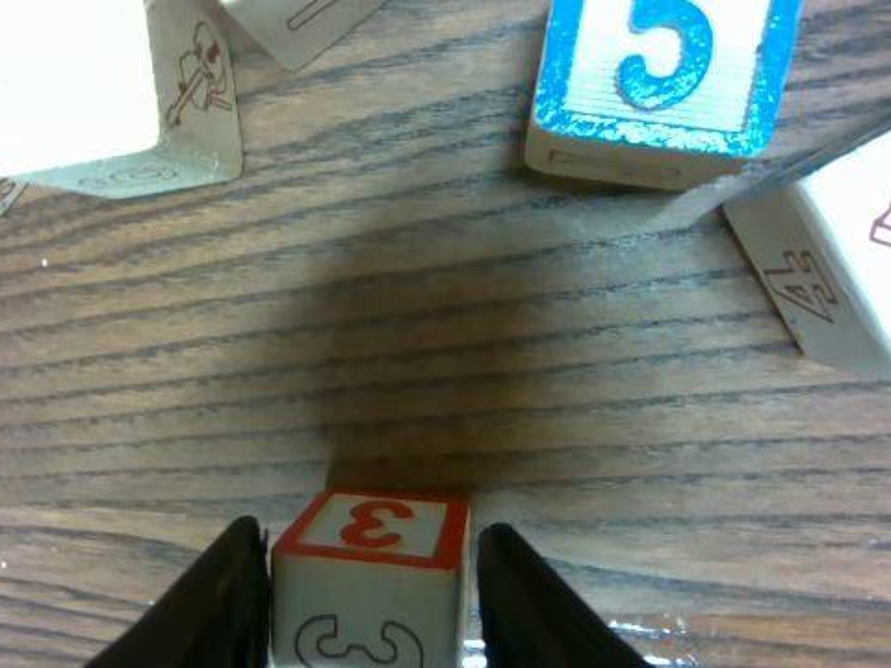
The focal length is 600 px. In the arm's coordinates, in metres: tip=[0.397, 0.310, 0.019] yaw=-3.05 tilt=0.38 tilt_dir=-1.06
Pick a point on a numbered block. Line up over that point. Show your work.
Numbered block: pixel (663, 73)
Spot straight below the gripper: (386, 552)
Error right in the image ≈ 0.037 m
Error up in the image ≈ 0.070 m
Image right, in the arm's axes = (cos(yaw), sin(yaw)) = (cos(-3.05), sin(-3.05)) = (-0.996, -0.091)
Image up, in the arm's axes = (-sin(yaw), cos(yaw)) = (0.091, -0.996)
Move = error right · image right + error up · image up = 0.037 · (-0.996, -0.091) + 0.070 · (0.091, -0.996) = (-0.030, -0.073) m
Target = tip + move = (0.397, 0.310) + (-0.030, -0.073) = (0.367, 0.237) m
Length of the move = √((-0.030)² + (-0.073)²) = 0.079 m
Lined up before moving (within 0.02 m)? 0.079 ≥ 0.02, so no
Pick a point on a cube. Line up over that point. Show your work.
Cube: pixel (862, 229)
Spot straight below the gripper: (386, 552)
Error right in the image ≈ 0.061 m
Error up in the image ≈ 0.050 m
Image right, in the arm's axes = (cos(yaw), sin(yaw)) = (cos(-3.05), sin(-3.05)) = (-0.996, -0.091)
Image up, in the arm's axes = (-sin(yaw), cos(yaw)) = (0.091, -0.996)
Move = error right · image right + error up · image up = 0.061 · (-0.996, -0.091) + 0.050 · (0.091, -0.996) = (-0.056, -0.055) m
Target = tip + move = (0.397, 0.310) + (-0.056, -0.055) = (0.341, 0.255) m
Length of the move = √((-0.056)² + (-0.055)²) = 0.078 m
Lined up before moving (within 0.02 m)? 0.078 ≥ 0.02, so no
